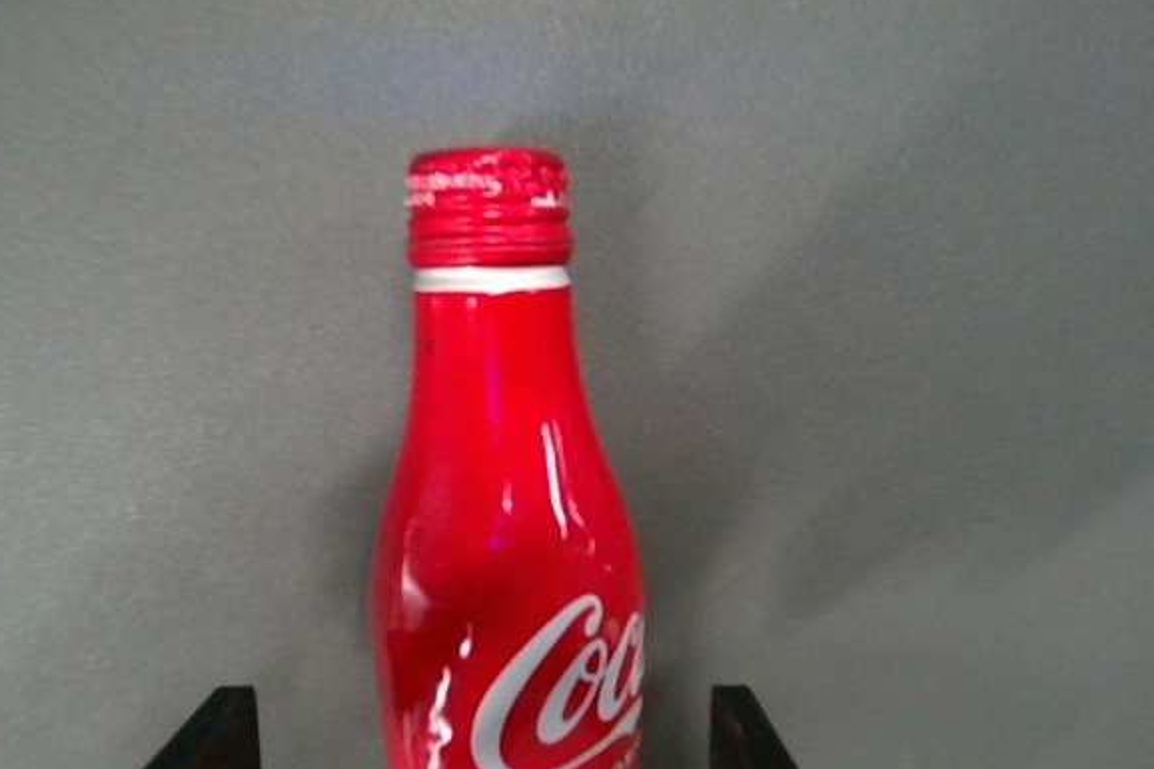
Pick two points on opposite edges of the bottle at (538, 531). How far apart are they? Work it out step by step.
True size ≈ 4.3 cm
Edges: (380, 531), (629, 531)
Size in pixels = 629 − 380 = 249 px
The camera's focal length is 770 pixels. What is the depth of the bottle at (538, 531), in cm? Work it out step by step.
Distance from the camera = focal length × true size ÷ size in pixels = 770 × 4.3 ÷ 249 = 13.3 cm
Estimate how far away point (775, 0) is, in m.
0.147
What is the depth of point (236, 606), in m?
0.172
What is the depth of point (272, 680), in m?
0.176
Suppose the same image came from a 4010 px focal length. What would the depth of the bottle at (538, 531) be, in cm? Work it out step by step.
Distance from the camera = focal length × true size ÷ size in pixels = 4010 × 4.3 ÷ 249 = 69.2 cm
